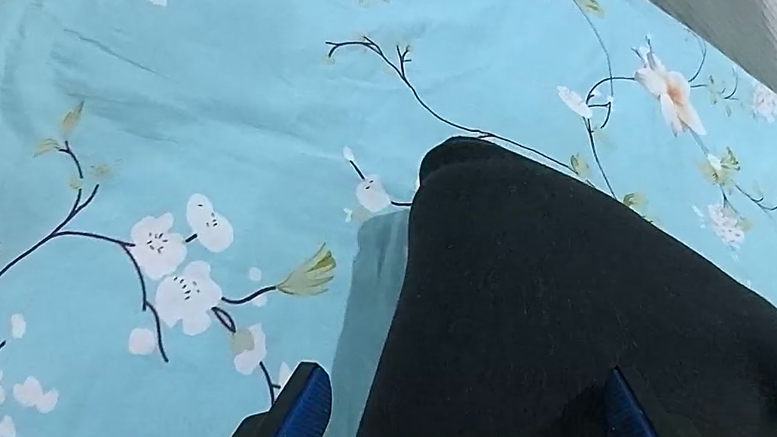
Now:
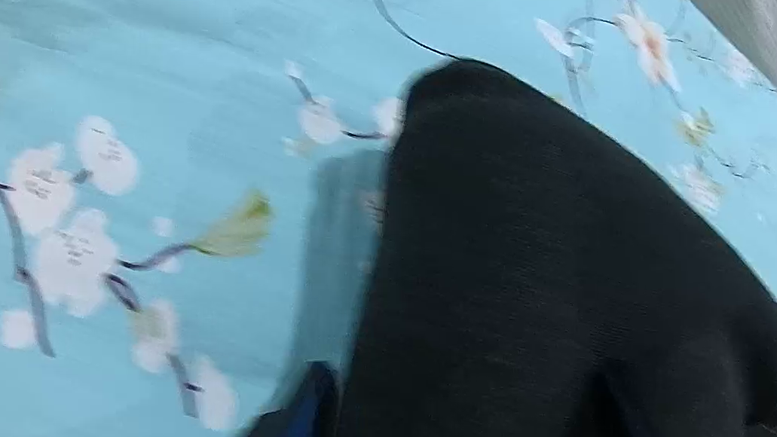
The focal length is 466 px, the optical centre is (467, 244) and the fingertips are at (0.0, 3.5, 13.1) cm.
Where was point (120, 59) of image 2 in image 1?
[212, 151]
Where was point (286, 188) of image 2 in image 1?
[346, 245]
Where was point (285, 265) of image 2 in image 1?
[345, 300]
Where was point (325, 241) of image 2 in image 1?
[376, 282]
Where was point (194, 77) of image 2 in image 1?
[272, 164]
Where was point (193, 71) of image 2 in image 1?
[270, 159]
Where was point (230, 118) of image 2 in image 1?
[302, 194]
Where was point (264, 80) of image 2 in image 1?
[327, 163]
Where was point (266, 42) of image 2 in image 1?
[323, 132]
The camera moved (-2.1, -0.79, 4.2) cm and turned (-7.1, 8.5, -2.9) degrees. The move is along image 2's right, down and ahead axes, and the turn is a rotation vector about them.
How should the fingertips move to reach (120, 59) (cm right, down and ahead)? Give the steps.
In image 1: (212, 151)
Lens distortion: too large to triangulate
Depth: about 11.1 cm
Right of the camera: about -11.2 cm
Down from the camera: about -6.0 cm
From the fingertips = (right, down, depth) - fingertips = (-11.2, -6.0, 11.1) - (0.0, 3.5, 13.1) = (-11.2, -9.5, -2.0) cm
Between the fingers? no
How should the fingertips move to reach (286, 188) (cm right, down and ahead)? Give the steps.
In image 1: (346, 245)
Lens distortion: too large to triangulate
Depth: about 13.3 cm
Right of the camera: about -5.5 cm
Down from the camera: about -1.7 cm
From the fingertips = (right, down, depth) - fingertips = (-5.5, -1.7, 13.3) - (0.0, 3.5, 13.1) = (-5.5, -5.2, 0.2) cm
Between the fingers? no
